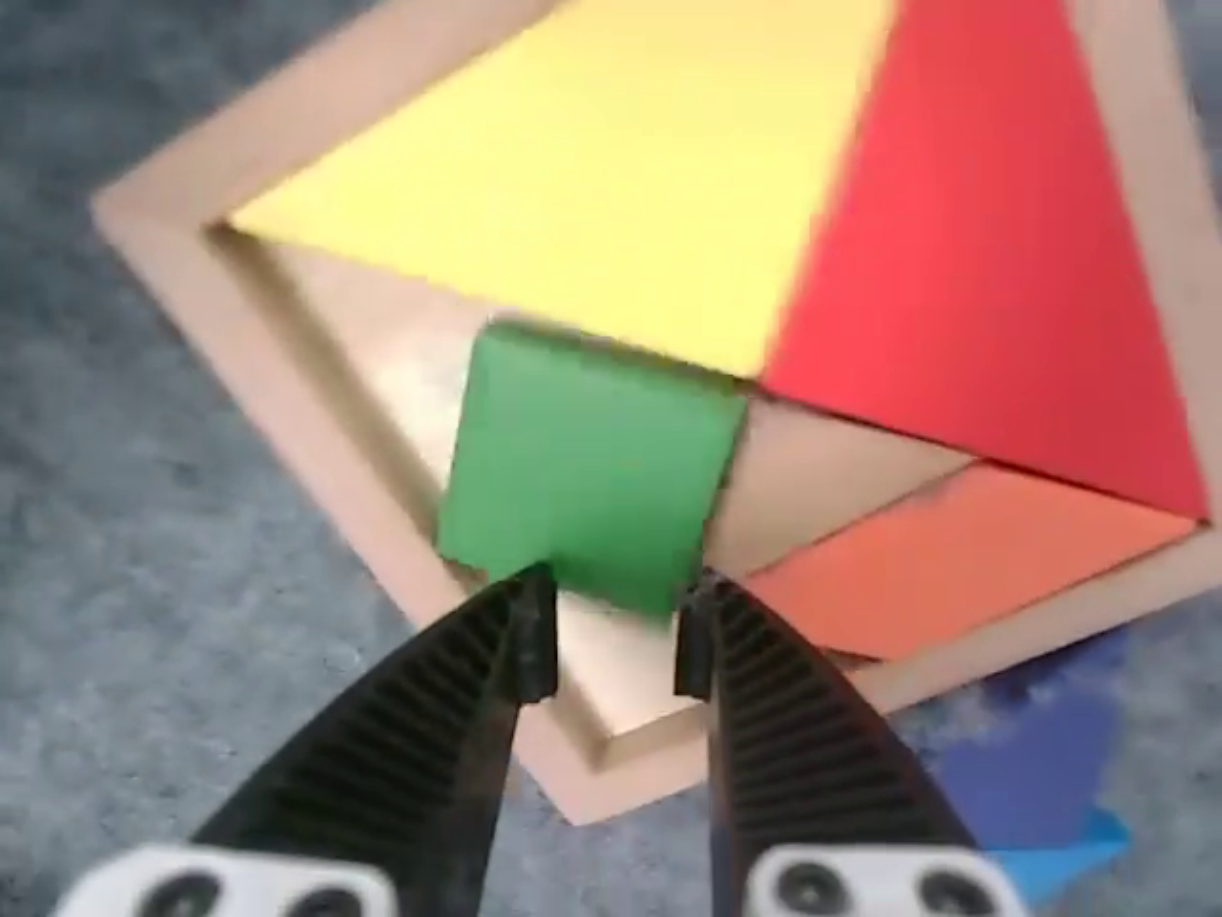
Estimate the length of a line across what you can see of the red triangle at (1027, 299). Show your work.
Actual span ≈ 4.7 cm
Edge pixels: (980, 455), (1092, 88)
Span in pixels = √((1092 - 980)² + (455 - 88)²) = 384 px
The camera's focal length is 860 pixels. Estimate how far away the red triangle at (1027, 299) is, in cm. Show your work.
Distance from the camera = focal length × actual span / span in pixels = 860 × 4.7 / 384 = 10.5 cm
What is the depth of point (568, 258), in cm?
10.7
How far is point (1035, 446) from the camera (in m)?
0.12
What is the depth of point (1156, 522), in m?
0.13
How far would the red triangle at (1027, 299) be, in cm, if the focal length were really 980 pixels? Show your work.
Distance from the camera = focal length × actual span / span in pixels = 980 × 4.7 / 384 = 12.0 cm
